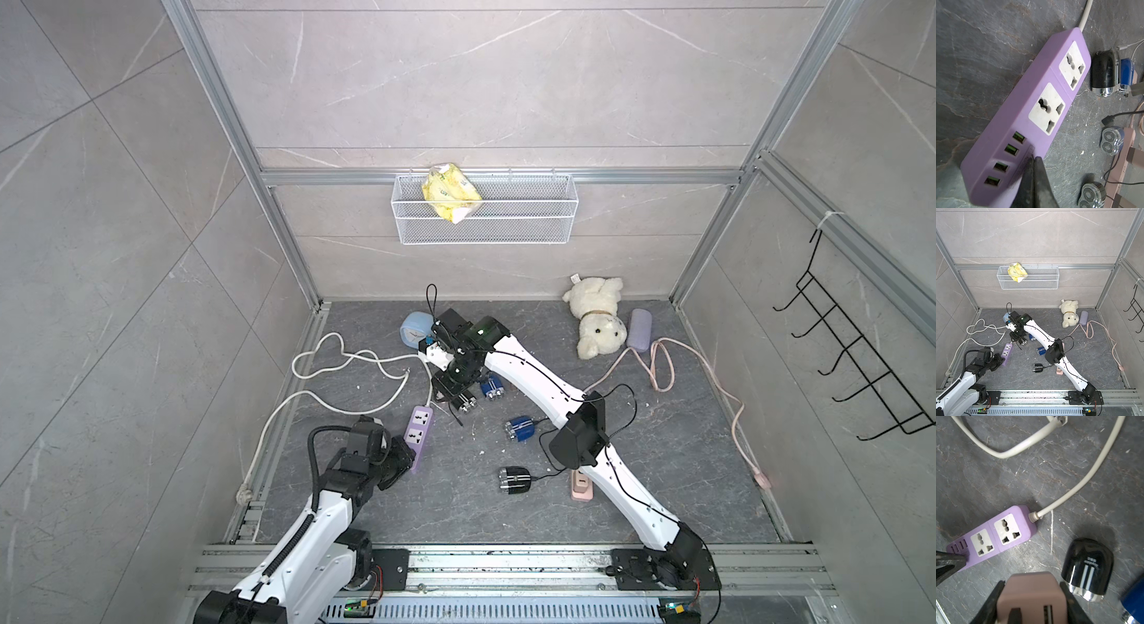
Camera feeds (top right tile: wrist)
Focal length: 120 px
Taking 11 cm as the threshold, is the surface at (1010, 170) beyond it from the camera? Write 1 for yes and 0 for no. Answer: 0
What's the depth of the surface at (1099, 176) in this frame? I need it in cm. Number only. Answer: 31.0
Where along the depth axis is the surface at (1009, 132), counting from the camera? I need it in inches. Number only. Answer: 3.1
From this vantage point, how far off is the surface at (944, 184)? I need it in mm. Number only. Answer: 85
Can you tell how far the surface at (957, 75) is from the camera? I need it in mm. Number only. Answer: 79
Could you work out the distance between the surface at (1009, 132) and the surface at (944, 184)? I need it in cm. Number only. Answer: 6.3
